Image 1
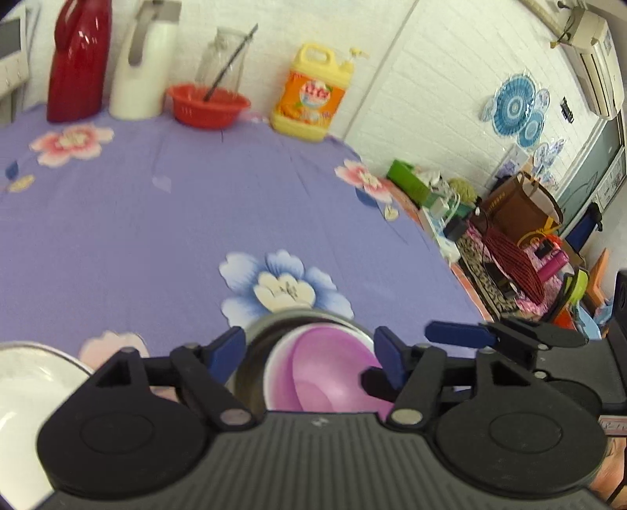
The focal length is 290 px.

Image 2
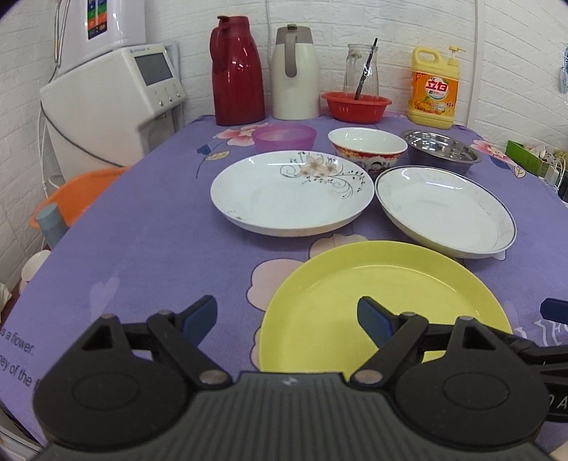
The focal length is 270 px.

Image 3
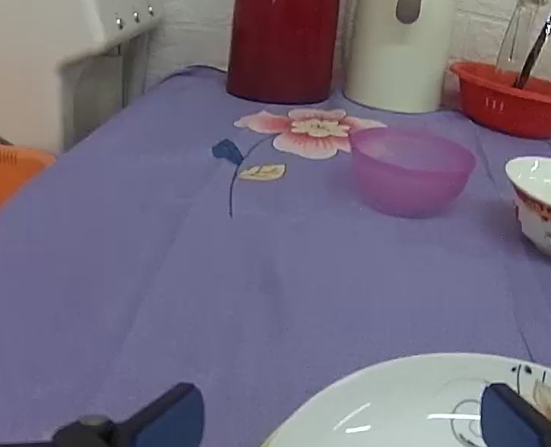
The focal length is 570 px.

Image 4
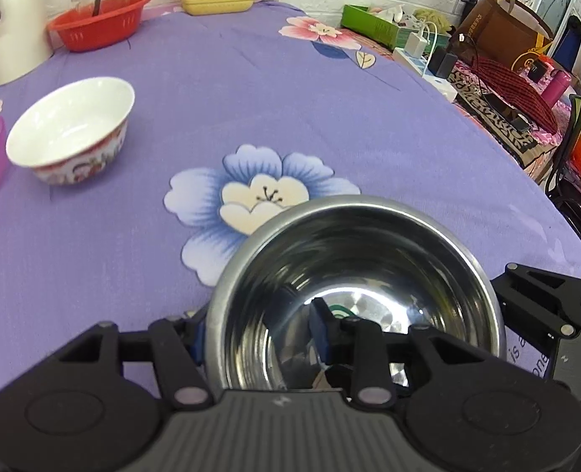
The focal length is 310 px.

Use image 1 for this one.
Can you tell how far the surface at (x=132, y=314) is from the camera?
0.203 meters
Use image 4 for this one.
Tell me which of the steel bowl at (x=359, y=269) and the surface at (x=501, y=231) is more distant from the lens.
The surface at (x=501, y=231)
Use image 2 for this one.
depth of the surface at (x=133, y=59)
0.454 meters
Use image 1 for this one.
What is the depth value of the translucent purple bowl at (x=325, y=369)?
0.220 meters
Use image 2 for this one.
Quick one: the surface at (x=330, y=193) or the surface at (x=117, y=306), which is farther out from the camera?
The surface at (x=330, y=193)
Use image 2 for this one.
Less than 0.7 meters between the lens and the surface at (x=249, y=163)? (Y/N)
Y
